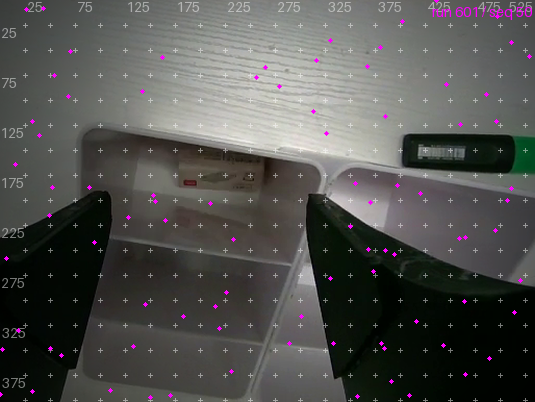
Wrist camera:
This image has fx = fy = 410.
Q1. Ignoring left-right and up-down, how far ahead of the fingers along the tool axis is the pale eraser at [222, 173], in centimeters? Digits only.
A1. 8.2

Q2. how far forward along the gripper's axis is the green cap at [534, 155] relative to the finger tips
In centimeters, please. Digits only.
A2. 9.8

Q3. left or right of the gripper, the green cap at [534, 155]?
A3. right

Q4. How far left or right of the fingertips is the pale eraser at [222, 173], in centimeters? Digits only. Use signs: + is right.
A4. +0.5

